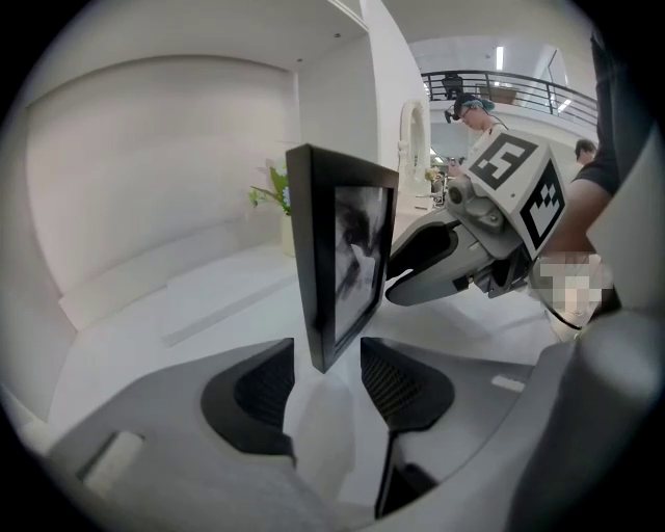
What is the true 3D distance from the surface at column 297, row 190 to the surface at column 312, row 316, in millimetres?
75mm
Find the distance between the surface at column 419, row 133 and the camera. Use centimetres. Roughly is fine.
108cm
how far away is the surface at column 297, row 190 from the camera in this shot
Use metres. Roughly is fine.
0.07m
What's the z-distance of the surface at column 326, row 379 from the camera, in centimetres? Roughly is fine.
12cm
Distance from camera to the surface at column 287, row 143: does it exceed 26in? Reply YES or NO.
NO
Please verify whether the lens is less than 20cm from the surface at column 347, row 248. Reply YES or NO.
YES
